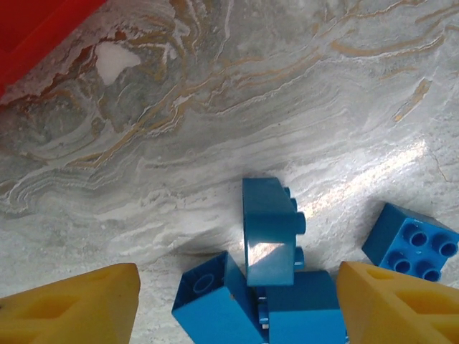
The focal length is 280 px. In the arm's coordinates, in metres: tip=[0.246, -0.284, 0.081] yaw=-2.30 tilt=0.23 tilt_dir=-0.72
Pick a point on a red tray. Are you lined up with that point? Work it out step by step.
Red tray: at (34, 25)
Where the gripper would land: (236, 211)
Gap right in the image ≈ -0.072 m
Gap up in the image ≈ 0.083 m
Image right, in the arm's axes = (cos(yaw), sin(yaw)) = (cos(-2.30), sin(-2.30)) = (-0.666, -0.746)
Image up, in the arm's axes = (-sin(yaw), cos(yaw)) = (0.746, -0.666)
Move = gap right × image right + gap up × image up = -0.072 × (-0.666, -0.746) + 0.083 × (0.746, -0.666) = (0.110, -0.002) m
Goal = tip + move = (0.246, -0.284) + (0.110, -0.002) = (0.356, -0.286) m
Length of the move = √(0.110² + (-0.002)²) = 0.110 m
Lined up (within 0.02 m)? 0.110 ≥ 0.02, so no
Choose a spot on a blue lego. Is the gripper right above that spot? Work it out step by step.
Blue lego: at (273, 222)
Where the gripper would land: (236, 211)
Gap right in the image ≈ 0.014 m
Gap up in the image ≈ 0.013 m (as if seen from straight overhead; perspective puts the point's pixel below the landing spot)
Image right, in the arm's axes = (cos(yaw), sin(yaw)) = (cos(-2.30), sin(-2.30)) = (-0.666, -0.746)
Image up, in the arm's axes = (-sin(yaw), cos(yaw)) = (0.746, -0.666)
Move = gap right × image right + gap up × image up = 0.014 × (-0.666, -0.746) + 0.013 × (0.746, -0.666) = (0.000, -0.019) m
Goal = tip + move = (0.246, -0.284) + (0.000, -0.019) = (0.246, -0.303) m
Length of the move = √(0.000² + (-0.019)²) = 0.019 m
Lined up (within 0.02 m)? 0.019 < 0.02, so yes
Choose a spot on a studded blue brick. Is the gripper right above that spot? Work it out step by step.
Studded blue brick: at (305, 314)
Where the gripper would land: (236, 211)
Gap right in the image ≈ 0.034 m
Gap up in the image ≈ -0.045 m
Image right, in the arm's axes = (cos(yaw), sin(yaw)) = (cos(-2.30), sin(-2.30)) = (-0.666, -0.746)
Image up, in the arm's axes = (-sin(yaw), cos(yaw)) = (0.746, -0.666)
Move = gap right × image right + gap up × image up = 0.034 × (-0.666, -0.746) + (-0.045) × (0.746, -0.666) = (-0.056, 0.005) m
Goal = tip + move = (0.246, -0.284) + (-0.056, 0.005) = (0.190, -0.279) m
Length of the move = √((-0.056)² + 0.005²) = 0.056 m
Lined up (within 0.02 m)? 0.056 ≥ 0.02, so no
